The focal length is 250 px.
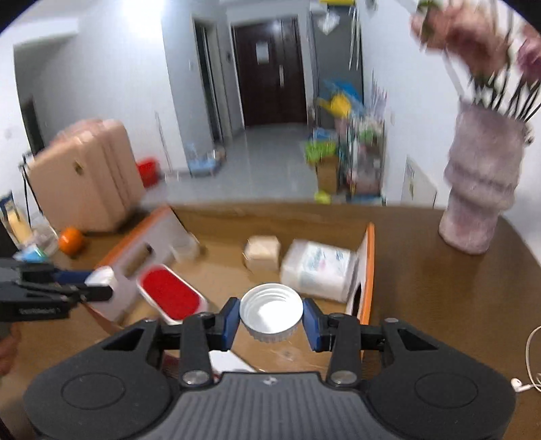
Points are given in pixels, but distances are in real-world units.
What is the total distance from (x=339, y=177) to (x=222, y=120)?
100.51 inches

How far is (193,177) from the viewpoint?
2.760 meters

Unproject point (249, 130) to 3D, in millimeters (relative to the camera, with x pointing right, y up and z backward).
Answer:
(-406, 2057, -4250)

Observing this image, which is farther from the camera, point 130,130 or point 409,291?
point 130,130

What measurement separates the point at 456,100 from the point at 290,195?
64.37 inches

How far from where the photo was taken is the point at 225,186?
2455 mm

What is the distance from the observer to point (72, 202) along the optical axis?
1.423ft

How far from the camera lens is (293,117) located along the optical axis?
13.654 feet

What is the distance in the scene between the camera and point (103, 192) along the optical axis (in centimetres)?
42.5

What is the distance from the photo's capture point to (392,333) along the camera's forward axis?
0.256 ft

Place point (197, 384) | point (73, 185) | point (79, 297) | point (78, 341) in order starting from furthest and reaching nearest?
point (73, 185) → point (78, 341) → point (79, 297) → point (197, 384)

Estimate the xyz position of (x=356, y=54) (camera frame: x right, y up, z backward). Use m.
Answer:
(0.898, 2.012, -1.997)

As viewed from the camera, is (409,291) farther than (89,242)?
No

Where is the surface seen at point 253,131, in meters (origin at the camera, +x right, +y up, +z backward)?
(-0.339, 2.008, -4.180)

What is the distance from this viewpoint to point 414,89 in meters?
0.940

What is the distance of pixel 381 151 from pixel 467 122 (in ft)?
5.401

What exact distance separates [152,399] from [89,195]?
53.2 cm

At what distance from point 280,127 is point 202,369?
4.705 m

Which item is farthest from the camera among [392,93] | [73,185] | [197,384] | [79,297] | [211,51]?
[211,51]

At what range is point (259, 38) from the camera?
10.769 ft

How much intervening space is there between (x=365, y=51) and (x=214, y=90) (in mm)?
2369

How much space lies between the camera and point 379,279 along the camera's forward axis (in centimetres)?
32.2

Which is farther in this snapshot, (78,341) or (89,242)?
(89,242)
